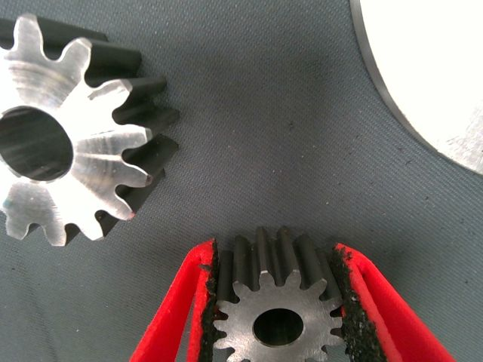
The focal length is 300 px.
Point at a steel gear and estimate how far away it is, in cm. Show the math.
Location: (281, 279)
Endpoints: (217, 294), (339, 294)
Span in pixels = 339 - 217 = 122 px
Real span ~ 3.3 cm
Distance from the camera = focal length * real span / span in pixels = 300 * 3.3 / 122 = 8.1 cm
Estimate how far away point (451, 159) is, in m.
0.088
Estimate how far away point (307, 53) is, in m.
0.083
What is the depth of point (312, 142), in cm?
9.3
